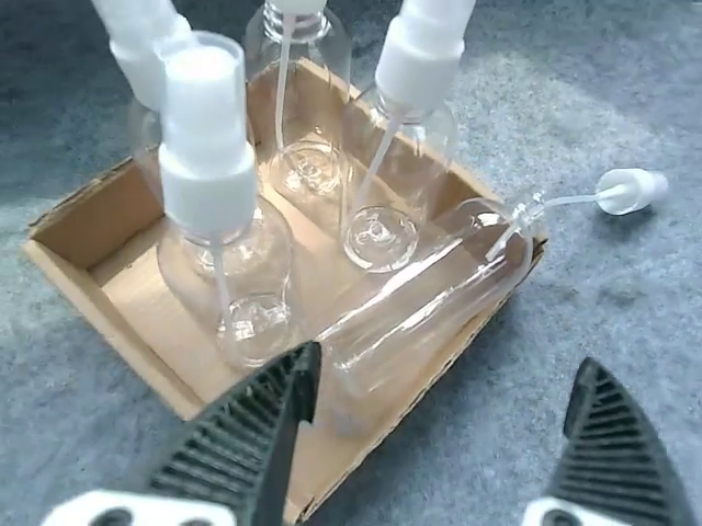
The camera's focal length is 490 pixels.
[request] Which one is farther, camera-wise: the point at (677,174) or the cardboard box seen at (93,225)?
[reply] the point at (677,174)
[request] What depth does the camera see the point at (324,75) at, in inches? Round it.
[reply] 8 inches
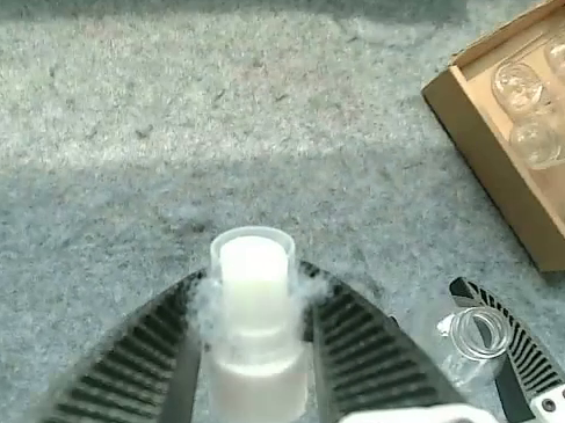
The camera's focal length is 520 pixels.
[request] Which one is farther, camera-wise: the point at (360,88) or the point at (11,306)?
[reply] the point at (360,88)
[request] What depth does the camera see the box seen at (485,150) at, in inches? Round it.
[reply] 14 inches
